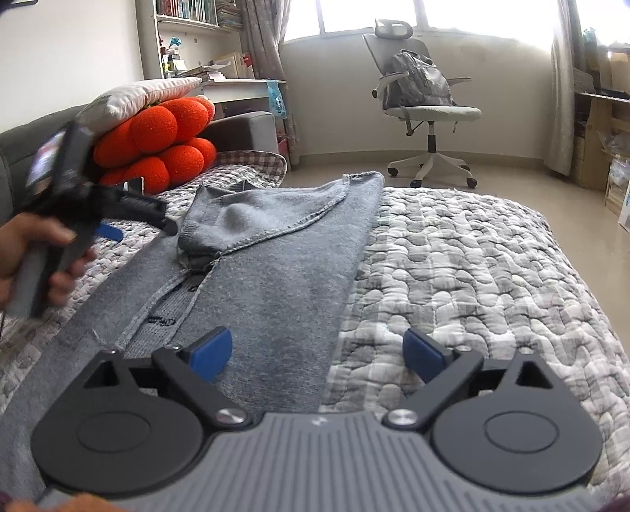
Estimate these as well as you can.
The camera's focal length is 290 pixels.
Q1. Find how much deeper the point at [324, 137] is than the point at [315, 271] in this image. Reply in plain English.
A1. The point at [324, 137] sits deeper in the scene than the point at [315, 271], by 1.98 m.

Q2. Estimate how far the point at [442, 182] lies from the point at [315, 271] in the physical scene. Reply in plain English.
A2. The estimated distance from the point at [442, 182] to the point at [315, 271] is 1.64 m.

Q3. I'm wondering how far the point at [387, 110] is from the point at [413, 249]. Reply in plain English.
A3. Measured in 3D, the distance from the point at [413, 249] to the point at [387, 110] is 1.60 m.

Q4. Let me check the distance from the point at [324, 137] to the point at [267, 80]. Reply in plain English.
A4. The estimated distance from the point at [267, 80] to the point at [324, 137] is 0.70 m.

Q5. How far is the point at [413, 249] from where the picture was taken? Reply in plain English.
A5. From the lens, the point at [413, 249] is about 0.23 m away.

